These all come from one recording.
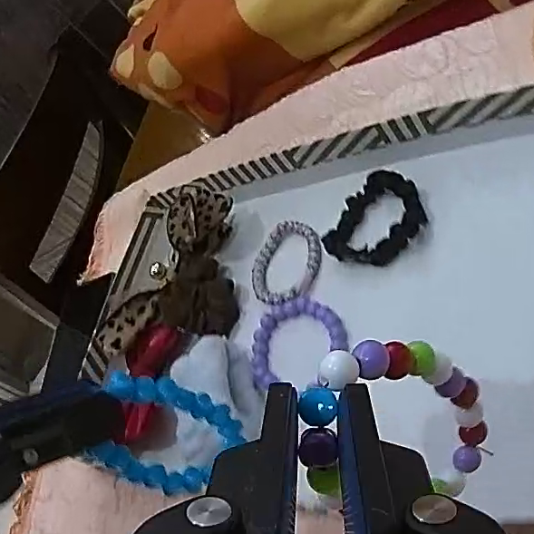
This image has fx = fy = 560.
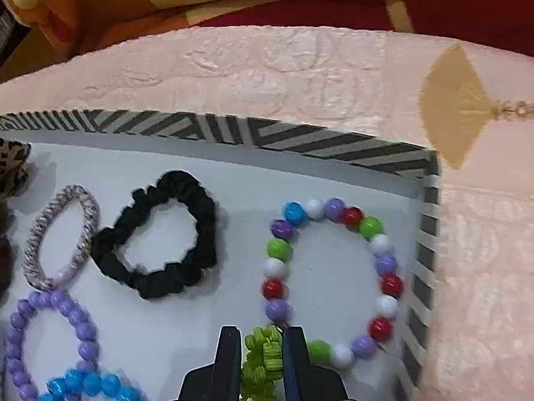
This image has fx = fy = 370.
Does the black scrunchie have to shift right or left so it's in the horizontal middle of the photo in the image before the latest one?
left
